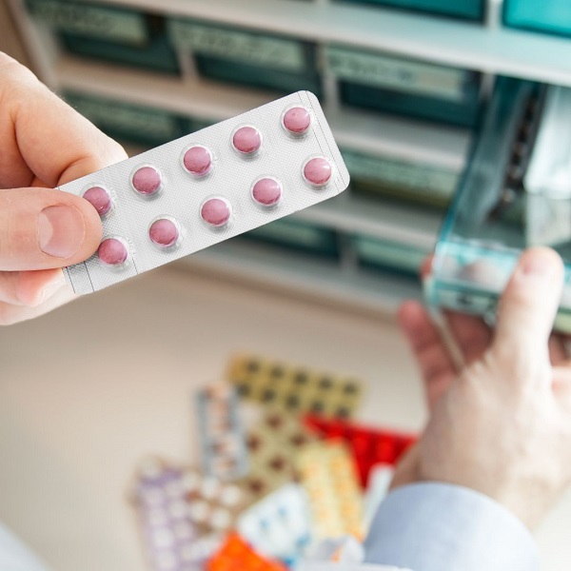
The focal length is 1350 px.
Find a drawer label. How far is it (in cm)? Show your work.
Position in the image: (397, 72)
Edge pixels: (324, 59), (463, 88)
Size in pixels = √((463 - 324)² + (88 - 59)²) = 142 px
Real size ≈ 8.0 cm
Distance = focal length × real size / size in pixels = 1350 × 8.0 / 142 = 76.1 cm
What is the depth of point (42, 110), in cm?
58.9
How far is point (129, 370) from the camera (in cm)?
94.6
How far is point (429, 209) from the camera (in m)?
0.853
